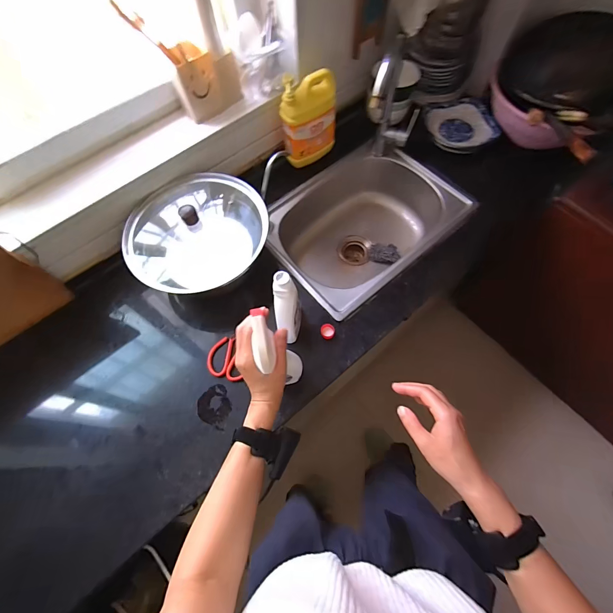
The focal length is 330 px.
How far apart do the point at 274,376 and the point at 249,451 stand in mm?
101

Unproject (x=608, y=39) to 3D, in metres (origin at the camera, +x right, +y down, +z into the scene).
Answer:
(0.636, -0.563, 0.698)

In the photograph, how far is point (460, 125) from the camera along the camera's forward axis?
0.961 meters

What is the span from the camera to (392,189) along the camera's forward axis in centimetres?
96.6

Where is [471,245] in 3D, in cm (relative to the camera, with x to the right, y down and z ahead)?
(71.6, -26.3, 144.1)

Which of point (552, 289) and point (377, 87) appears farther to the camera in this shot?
point (552, 289)

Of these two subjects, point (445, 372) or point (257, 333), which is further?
point (445, 372)

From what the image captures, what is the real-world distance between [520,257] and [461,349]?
0.460 metres

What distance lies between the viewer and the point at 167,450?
674mm

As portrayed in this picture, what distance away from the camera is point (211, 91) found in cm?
77.1

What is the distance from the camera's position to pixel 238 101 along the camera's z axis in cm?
83.7

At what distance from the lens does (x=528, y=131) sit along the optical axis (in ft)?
2.794

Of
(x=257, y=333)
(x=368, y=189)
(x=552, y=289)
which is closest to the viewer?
(x=257, y=333)

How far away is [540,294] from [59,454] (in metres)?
1.454

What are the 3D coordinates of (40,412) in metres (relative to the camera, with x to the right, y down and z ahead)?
(-1.227, 0.490, 1.531)

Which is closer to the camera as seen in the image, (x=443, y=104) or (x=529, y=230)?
(x=443, y=104)

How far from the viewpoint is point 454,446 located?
14.98 inches

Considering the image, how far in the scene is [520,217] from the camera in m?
1.222

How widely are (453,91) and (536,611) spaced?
1.142 metres

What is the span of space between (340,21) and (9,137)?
2.577 feet

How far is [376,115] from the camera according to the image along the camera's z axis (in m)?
0.891

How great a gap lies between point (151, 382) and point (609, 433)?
2.148 m

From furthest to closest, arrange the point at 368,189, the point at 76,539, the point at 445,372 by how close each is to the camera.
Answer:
the point at 445,372
the point at 368,189
the point at 76,539
